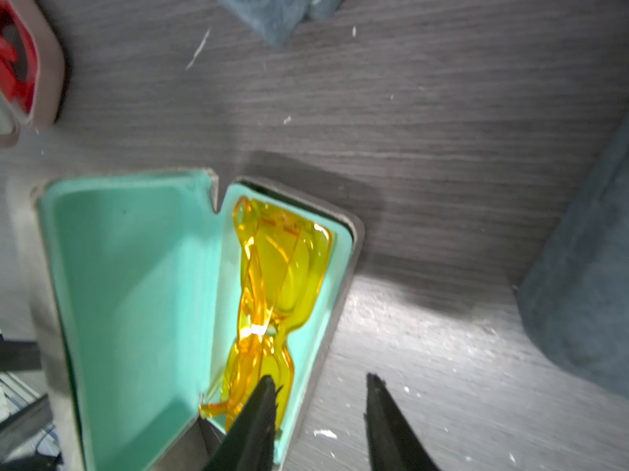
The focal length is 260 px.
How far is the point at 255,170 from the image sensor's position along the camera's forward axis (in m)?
0.139

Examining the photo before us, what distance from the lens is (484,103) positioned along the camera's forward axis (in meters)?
0.088

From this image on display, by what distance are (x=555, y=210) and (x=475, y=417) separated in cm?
9.2

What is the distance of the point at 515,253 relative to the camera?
95mm

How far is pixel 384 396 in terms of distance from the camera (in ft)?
0.258

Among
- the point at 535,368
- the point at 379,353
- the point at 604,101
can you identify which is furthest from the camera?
the point at 379,353

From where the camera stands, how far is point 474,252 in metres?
0.101

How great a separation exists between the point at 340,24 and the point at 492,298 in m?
0.118

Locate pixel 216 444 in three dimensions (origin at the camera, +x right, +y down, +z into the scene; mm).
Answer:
(-78, 157, 217)

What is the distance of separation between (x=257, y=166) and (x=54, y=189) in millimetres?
77

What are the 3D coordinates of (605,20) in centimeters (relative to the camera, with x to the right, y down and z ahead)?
(8.3, -5.7, 7.1)

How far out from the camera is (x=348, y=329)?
138mm

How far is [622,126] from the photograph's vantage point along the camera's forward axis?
0.242 feet

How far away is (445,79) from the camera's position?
9.2cm

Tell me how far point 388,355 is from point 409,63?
0.121 m

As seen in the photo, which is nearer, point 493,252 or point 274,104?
point 493,252

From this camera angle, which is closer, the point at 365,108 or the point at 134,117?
the point at 365,108

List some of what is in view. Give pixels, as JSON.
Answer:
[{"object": "yellow glasses", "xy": [275, 285]}]
